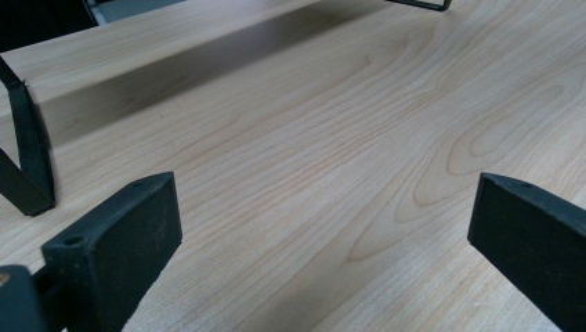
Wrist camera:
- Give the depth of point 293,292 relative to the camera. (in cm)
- Approx. 17.8cm
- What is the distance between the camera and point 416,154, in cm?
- Approx. 25.0cm
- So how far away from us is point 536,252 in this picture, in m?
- Approx. 0.072m
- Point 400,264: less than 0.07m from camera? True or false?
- False
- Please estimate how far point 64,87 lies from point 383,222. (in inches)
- Approx. 16.6in
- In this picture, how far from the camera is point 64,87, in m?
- Approx. 0.384m
